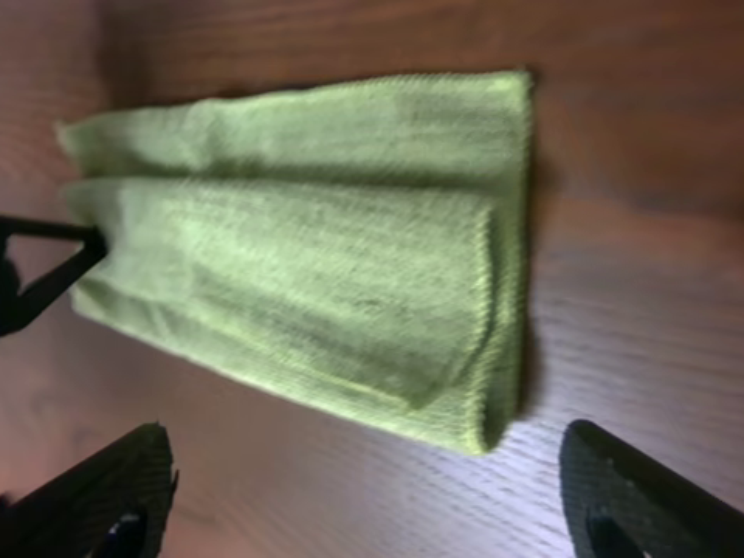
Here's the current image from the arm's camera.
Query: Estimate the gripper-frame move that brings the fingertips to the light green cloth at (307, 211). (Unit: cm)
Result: 2.0 centimeters to the left, 1.4 centimeters up and 11.2 centimeters forward.
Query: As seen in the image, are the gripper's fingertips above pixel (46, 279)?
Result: No.
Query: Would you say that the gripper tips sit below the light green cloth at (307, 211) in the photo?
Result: Yes.
